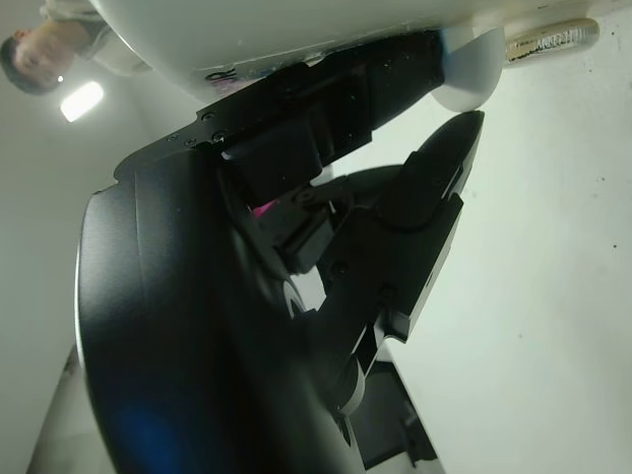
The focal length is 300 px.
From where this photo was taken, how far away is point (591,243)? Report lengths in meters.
0.119 meters
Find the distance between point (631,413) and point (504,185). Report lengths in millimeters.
114 millimeters
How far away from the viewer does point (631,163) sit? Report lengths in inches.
3.7 inches
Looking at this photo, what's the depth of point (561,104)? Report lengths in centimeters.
10.8 centimeters
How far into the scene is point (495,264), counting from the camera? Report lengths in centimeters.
17.8 centimeters
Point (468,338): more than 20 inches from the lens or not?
no
